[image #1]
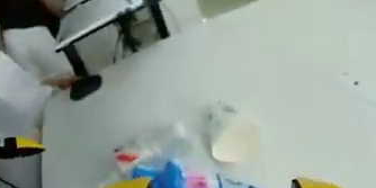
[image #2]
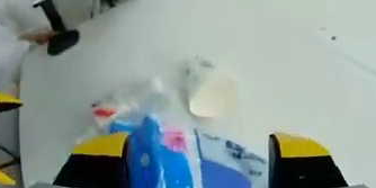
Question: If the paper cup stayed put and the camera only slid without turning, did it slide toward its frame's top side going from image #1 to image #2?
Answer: no

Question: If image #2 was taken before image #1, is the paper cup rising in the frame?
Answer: no

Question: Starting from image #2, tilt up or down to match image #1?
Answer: up

